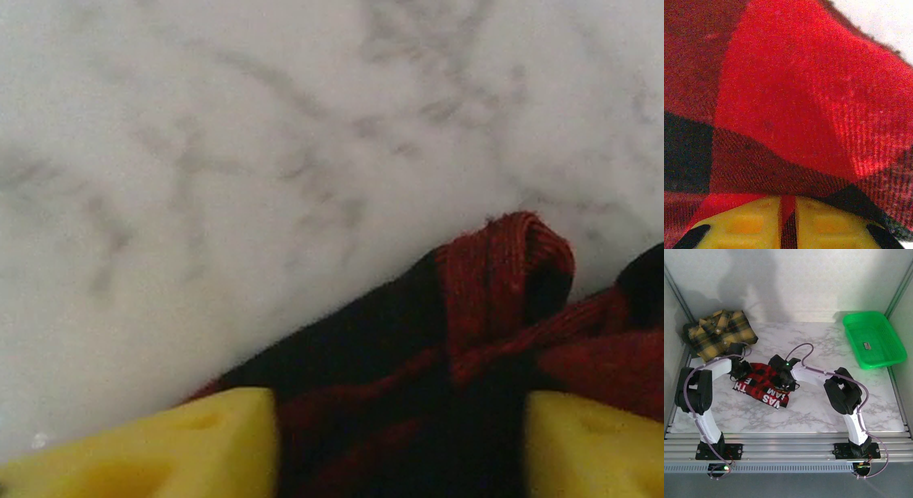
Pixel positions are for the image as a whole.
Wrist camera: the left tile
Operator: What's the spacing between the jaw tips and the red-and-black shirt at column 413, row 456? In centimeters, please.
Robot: Approx. 1.0 centimeters
